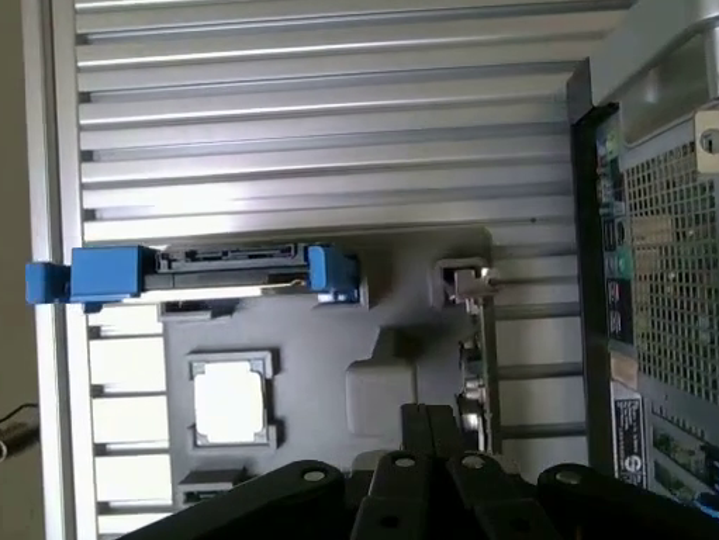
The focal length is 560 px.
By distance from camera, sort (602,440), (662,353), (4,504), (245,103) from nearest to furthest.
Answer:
1. (662,353)
2. (602,440)
3. (245,103)
4. (4,504)

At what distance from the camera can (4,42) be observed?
4.088 feet

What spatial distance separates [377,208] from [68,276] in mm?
196

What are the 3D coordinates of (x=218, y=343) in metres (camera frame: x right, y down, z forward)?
(-0.092, 0.048, 0.368)

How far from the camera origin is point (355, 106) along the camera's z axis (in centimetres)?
36.9

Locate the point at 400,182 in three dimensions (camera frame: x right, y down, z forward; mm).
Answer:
(27, -58, 367)

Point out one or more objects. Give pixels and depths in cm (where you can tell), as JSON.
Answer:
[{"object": "holder", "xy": [386, 393], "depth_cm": 22.1}, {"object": "ram", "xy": [210, 491]}]

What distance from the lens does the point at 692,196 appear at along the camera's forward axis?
9.01 inches

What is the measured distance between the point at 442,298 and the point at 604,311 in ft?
0.340

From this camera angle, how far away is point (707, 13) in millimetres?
192

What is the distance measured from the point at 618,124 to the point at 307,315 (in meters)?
0.219

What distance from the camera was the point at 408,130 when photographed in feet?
1.201

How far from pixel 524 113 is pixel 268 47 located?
177 mm

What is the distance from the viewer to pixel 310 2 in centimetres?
37.1

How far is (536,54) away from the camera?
0.357 metres

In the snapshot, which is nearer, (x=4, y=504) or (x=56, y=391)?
(x=56, y=391)

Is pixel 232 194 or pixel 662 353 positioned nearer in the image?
pixel 662 353

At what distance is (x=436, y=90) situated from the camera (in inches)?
14.34
